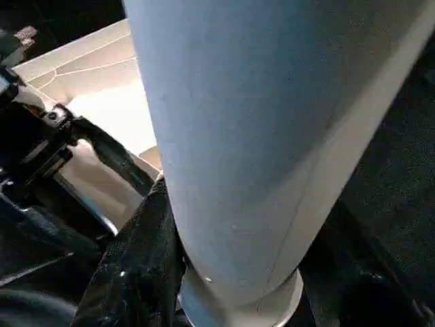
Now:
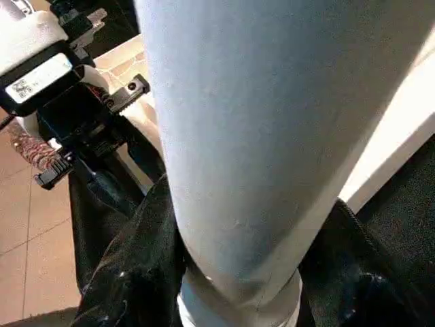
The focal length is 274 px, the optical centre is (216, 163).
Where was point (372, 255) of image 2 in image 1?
on the gripper
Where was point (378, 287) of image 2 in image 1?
on the gripper
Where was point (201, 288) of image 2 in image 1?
on the gripper
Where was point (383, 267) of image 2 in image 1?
on the gripper
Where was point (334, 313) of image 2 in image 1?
on the gripper
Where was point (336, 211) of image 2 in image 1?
on the gripper
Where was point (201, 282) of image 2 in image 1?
on the gripper
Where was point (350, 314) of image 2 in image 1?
on the gripper
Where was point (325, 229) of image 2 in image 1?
on the gripper
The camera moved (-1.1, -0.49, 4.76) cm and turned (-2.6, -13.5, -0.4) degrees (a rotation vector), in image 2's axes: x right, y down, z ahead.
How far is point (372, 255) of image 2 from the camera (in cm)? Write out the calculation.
Same point in image 1: it moves with the camera, so can't triangulate
Estimated depth ≈ 6.6 cm
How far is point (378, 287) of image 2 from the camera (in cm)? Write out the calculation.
Same point in image 1: it moves with the camera, so can't triangulate
Estimated depth ≈ 6.1 cm
